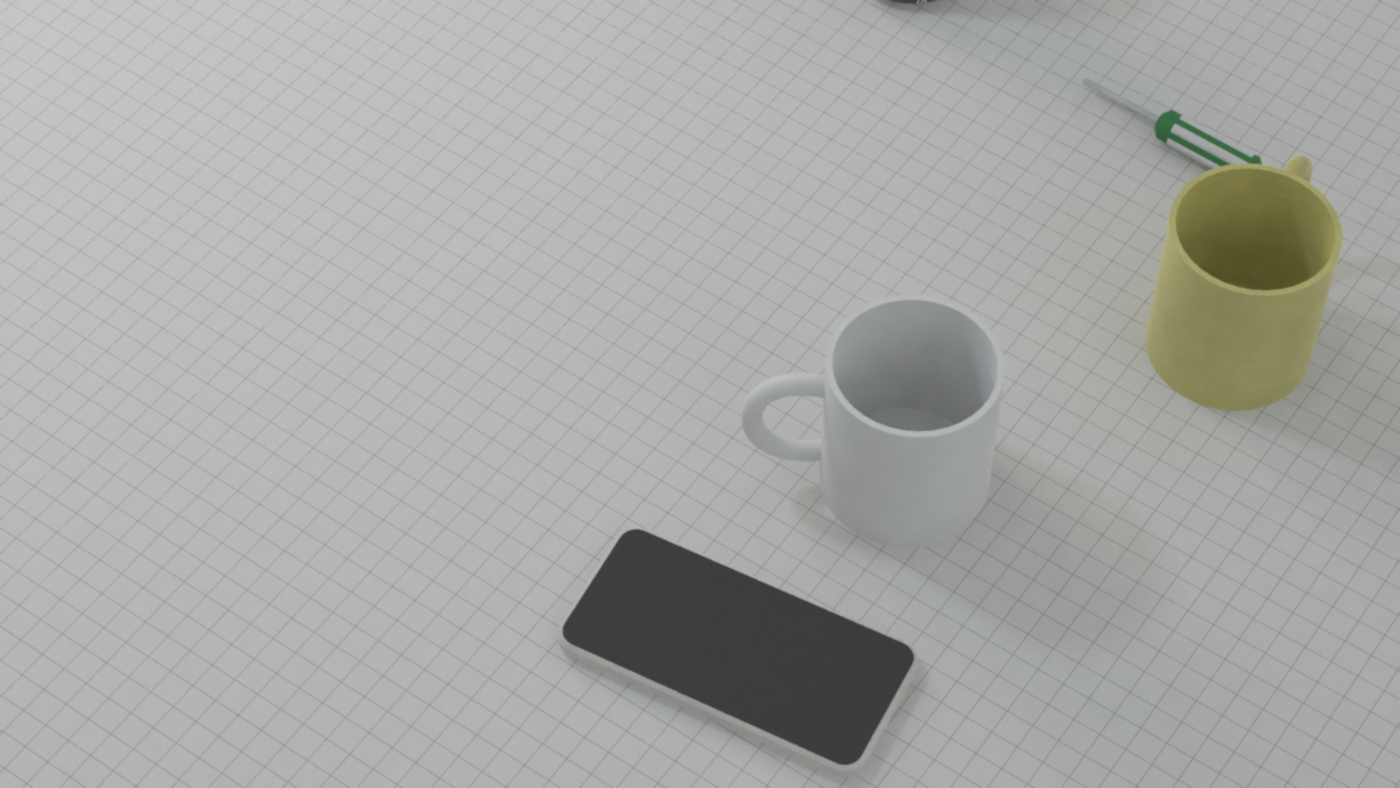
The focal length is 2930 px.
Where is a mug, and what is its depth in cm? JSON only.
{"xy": [1251, 250], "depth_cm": 140.2}
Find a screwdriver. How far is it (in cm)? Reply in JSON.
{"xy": [1186, 134], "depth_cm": 146.4}
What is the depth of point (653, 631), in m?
1.297
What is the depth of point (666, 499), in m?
1.349
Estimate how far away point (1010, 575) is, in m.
1.325
